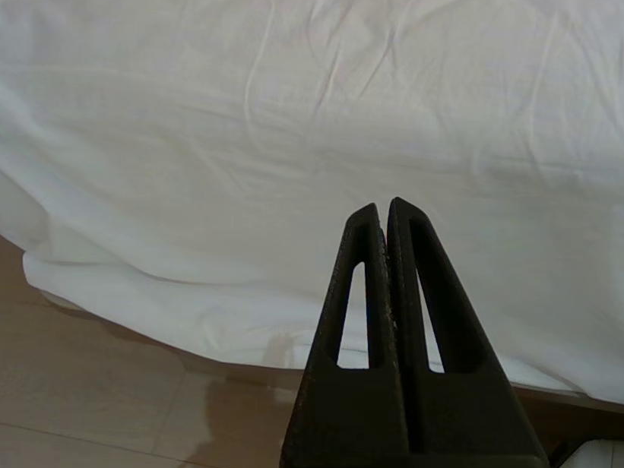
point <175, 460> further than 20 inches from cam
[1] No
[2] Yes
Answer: [2] Yes
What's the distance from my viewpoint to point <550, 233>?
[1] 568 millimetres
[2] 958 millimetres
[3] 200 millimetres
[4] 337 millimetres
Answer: [4] 337 millimetres
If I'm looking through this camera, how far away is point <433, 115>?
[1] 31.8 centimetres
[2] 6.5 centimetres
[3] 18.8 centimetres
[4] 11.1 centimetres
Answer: [1] 31.8 centimetres
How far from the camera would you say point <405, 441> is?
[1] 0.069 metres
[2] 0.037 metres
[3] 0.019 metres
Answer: [1] 0.069 metres
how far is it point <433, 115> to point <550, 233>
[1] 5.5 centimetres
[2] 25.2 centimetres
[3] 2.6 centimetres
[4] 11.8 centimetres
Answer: [4] 11.8 centimetres
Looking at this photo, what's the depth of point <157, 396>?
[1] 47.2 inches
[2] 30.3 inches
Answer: [2] 30.3 inches
